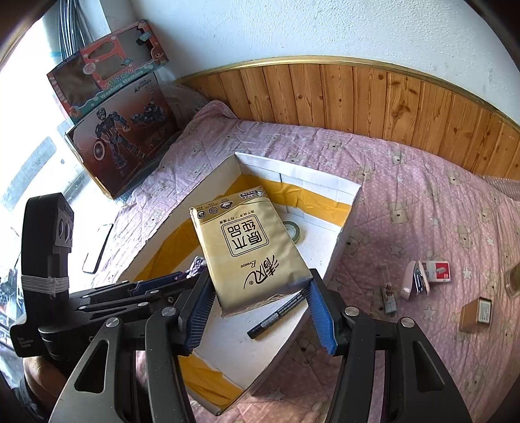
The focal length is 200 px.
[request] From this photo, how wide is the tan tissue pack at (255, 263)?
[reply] 4.9 cm
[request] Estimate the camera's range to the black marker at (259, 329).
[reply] 25.3 cm
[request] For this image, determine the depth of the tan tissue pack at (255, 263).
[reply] 10.5 cm
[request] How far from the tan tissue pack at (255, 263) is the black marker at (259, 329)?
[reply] 19.7 cm
